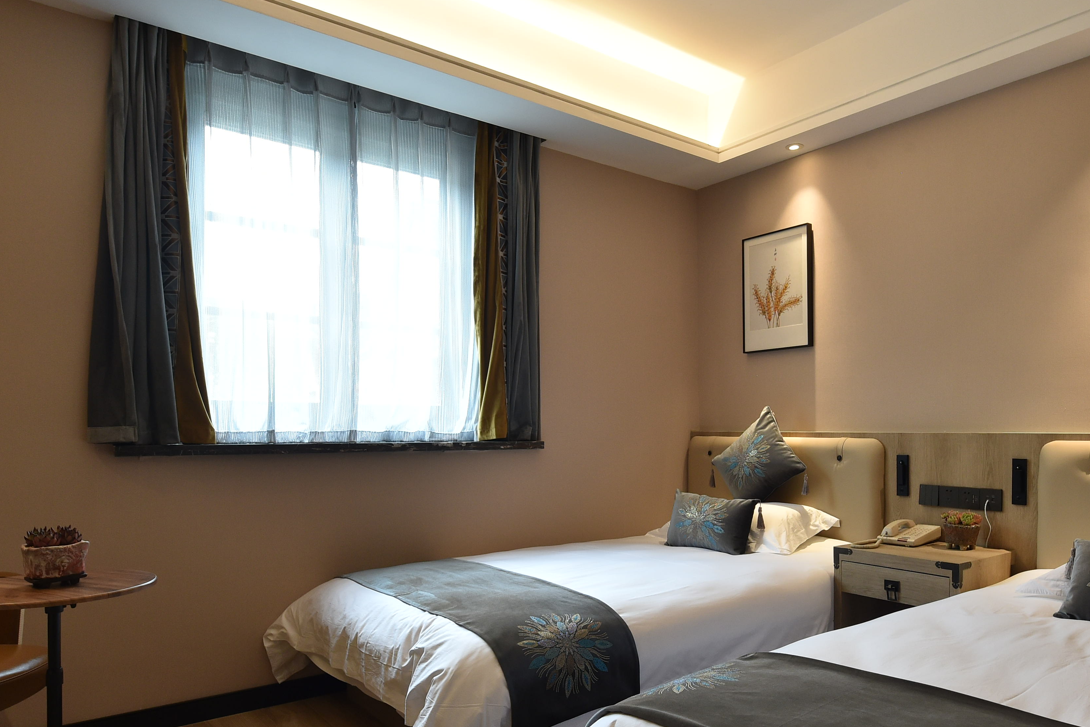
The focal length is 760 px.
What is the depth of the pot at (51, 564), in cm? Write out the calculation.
Opposite edges: (23, 568), (85, 561)
Physical span ≈ 14.7 cm
Apparent span = sqrt((85 - 23)^2 + (568 - 561)^2) = 62 px
Depth = focal length * physical span / apparent span = 760 * 14.7 / 62 = 180.2 cm
